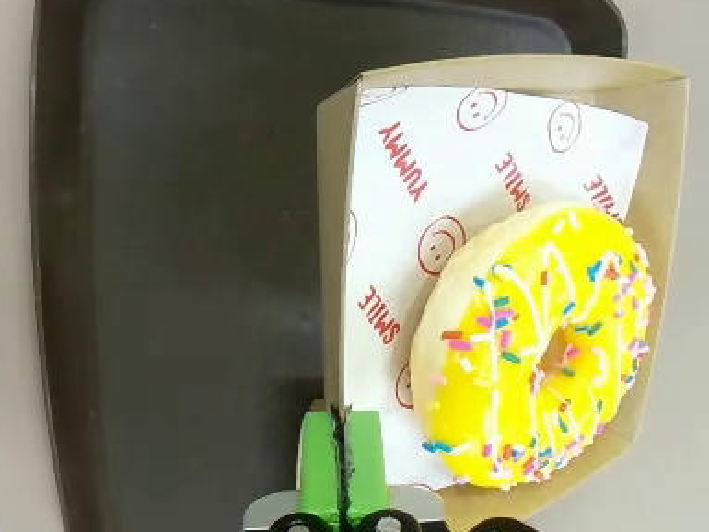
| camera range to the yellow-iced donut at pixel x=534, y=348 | 6.5 in |
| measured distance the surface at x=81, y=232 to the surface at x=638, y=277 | 10.7 in |
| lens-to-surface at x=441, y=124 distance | 5.8 in |
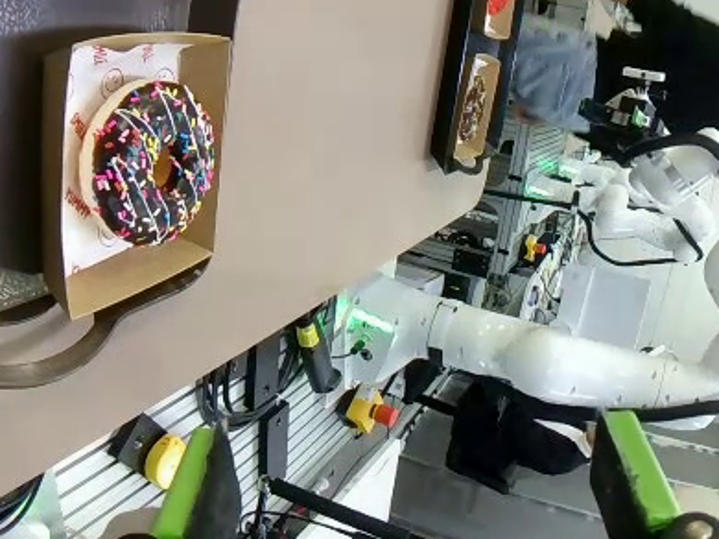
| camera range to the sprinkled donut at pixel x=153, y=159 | 13.8 in |
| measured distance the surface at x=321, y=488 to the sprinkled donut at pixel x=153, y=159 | 39.6 in |
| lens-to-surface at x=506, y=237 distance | 103.6 in |
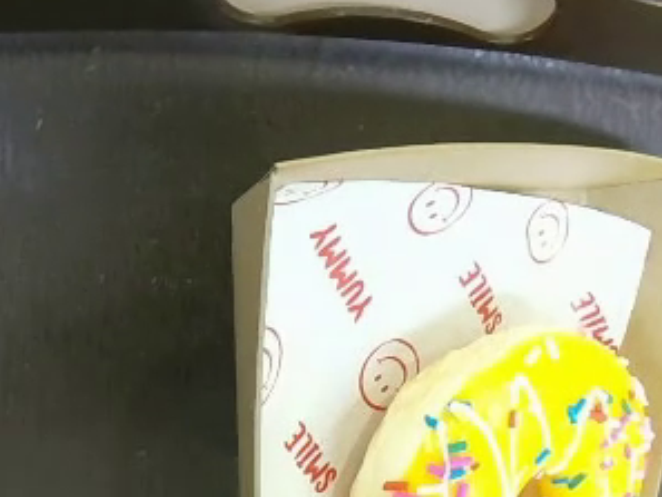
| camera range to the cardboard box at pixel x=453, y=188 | 6.3 in |
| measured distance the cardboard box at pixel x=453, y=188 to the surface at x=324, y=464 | 2.4 in |
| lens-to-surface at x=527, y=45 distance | 8.3 in |
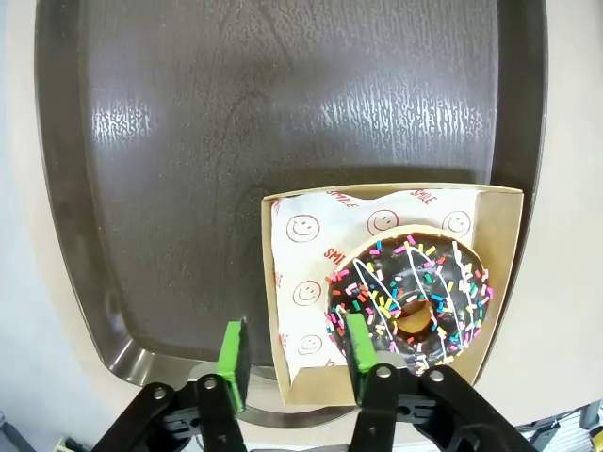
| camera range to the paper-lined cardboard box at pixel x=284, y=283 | 7.4 in |
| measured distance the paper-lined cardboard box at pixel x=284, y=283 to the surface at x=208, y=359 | 4.2 in |
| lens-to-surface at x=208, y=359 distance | 9.5 in |
